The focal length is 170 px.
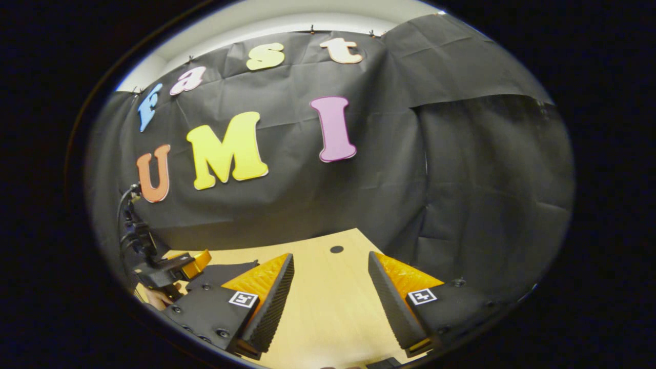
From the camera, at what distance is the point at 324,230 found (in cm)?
77.5

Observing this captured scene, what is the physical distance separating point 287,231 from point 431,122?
0.910 meters

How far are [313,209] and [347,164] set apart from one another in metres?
0.274

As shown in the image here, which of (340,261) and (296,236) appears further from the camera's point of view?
(296,236)

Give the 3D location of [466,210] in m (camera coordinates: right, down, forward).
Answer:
(0.631, 0.116, 0.551)

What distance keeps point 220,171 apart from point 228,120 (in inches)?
10.38

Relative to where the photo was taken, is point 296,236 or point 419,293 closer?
point 419,293

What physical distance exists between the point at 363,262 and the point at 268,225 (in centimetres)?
45.0

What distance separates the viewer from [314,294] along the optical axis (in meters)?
0.388

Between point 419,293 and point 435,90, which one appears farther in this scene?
point 435,90

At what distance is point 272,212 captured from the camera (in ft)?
2.248

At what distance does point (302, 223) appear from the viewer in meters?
0.738

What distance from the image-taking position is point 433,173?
0.689 meters

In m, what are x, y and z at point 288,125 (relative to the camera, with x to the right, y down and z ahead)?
(-0.168, -0.298, 0.628)

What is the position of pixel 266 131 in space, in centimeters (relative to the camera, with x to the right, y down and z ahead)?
(-26.1, -27.0, 61.3)

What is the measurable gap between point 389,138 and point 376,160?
14.0 cm

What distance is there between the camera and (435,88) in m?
0.504

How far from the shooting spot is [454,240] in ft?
2.017

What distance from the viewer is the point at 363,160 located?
0.720 meters

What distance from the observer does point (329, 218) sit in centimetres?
76.2

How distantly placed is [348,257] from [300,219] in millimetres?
294
